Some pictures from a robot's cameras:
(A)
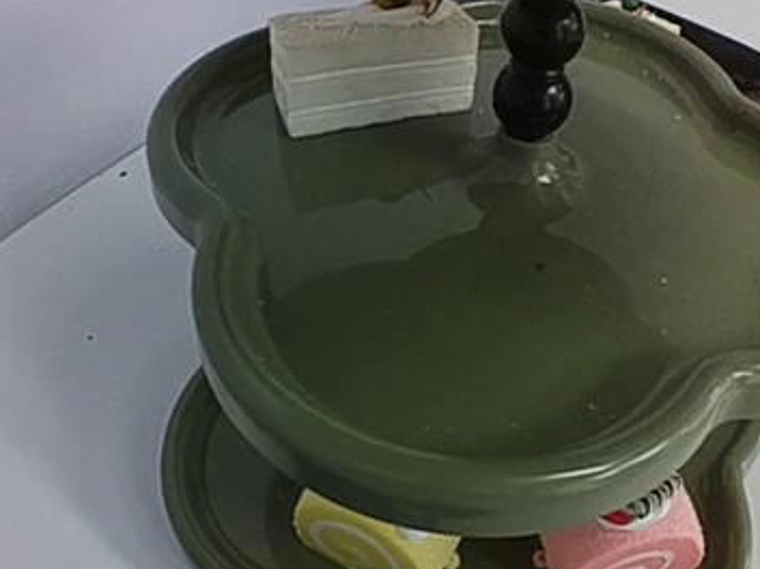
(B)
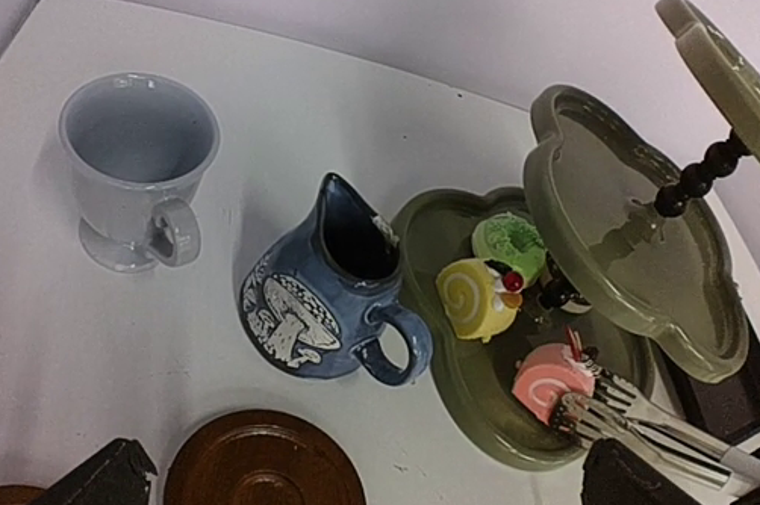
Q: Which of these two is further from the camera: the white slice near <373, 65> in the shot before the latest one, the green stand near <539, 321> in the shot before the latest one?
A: The white slice.
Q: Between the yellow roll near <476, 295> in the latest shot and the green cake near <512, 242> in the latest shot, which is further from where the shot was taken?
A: The green cake.
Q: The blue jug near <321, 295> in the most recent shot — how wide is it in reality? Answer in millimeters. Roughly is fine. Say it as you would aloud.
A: One hundred eleven millimetres.
